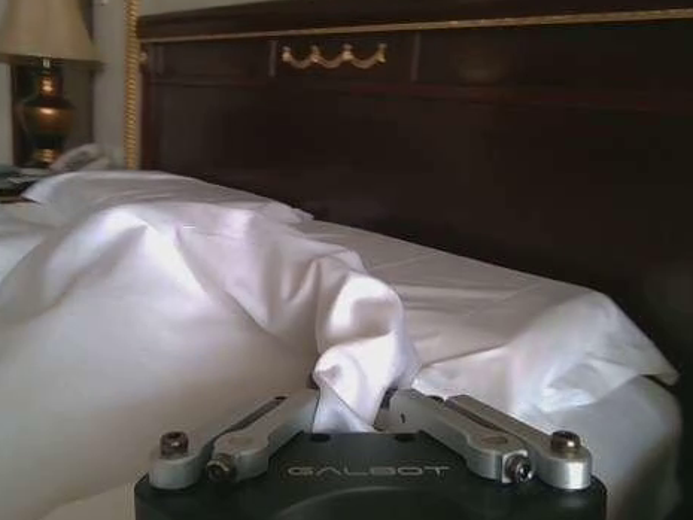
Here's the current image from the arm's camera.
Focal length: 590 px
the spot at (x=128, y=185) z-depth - 1.57 metres
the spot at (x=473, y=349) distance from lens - 0.70 metres
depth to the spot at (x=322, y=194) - 1.46 metres
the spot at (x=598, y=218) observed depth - 0.99 metres
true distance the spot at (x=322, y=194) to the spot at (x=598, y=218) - 0.67 metres
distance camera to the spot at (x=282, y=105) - 1.51 metres
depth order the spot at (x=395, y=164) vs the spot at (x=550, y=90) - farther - the spot at (x=395, y=164)
